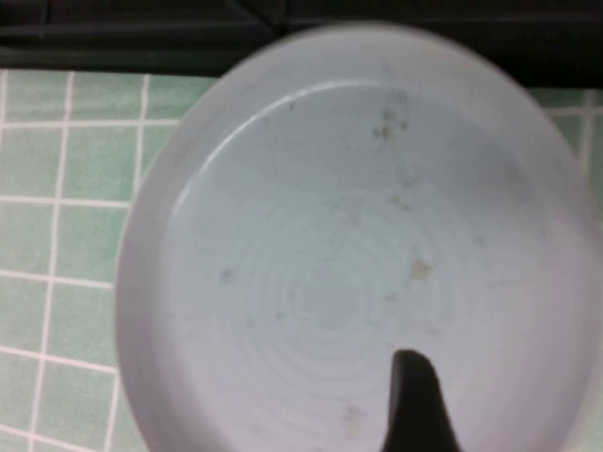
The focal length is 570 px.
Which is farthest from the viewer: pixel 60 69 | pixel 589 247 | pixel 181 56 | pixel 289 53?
pixel 60 69

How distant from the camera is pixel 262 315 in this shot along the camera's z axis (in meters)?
0.242

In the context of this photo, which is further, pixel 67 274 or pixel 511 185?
pixel 67 274

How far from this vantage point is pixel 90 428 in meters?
0.289

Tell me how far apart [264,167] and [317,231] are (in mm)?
36

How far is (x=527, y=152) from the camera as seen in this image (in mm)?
197

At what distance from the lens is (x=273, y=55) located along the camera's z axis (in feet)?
0.738

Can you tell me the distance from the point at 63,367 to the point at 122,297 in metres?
0.069

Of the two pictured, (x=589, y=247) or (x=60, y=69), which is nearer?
(x=589, y=247)

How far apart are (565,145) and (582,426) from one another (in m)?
0.096

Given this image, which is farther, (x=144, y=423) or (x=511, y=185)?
(x=144, y=423)

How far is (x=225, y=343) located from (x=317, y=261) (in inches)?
2.21

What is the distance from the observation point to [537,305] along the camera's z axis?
19.8 cm

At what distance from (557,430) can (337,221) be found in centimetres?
10.7

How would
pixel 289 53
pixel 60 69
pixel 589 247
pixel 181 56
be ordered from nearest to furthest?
pixel 589 247
pixel 289 53
pixel 181 56
pixel 60 69

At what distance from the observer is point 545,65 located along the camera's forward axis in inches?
8.05

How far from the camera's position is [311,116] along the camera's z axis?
232 millimetres

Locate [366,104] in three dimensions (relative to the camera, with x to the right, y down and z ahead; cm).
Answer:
(2.8, -5.1, 22.2)

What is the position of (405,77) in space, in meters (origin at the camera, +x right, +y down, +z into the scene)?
(0.042, -0.058, 0.214)

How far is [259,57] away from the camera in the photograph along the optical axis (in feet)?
0.743

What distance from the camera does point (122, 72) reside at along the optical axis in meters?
0.295

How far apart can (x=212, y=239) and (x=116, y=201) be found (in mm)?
69

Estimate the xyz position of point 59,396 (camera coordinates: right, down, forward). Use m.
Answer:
(-0.121, 0.085, 0.298)
